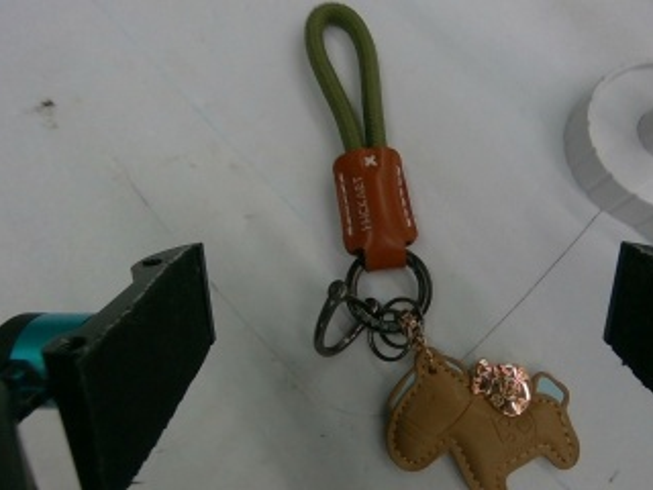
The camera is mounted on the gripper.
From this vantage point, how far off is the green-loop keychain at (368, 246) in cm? 13.6 centimetres
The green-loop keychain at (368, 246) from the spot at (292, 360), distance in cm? 4.3 centimetres
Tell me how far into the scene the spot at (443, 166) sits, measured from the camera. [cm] 15.5 centimetres
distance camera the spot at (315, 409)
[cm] 13.5 centimetres
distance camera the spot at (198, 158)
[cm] 16.0 centimetres
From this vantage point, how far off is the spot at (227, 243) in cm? 15.1 centimetres
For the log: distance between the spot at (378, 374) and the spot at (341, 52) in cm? 12.0 centimetres
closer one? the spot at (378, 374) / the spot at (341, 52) the spot at (378, 374)
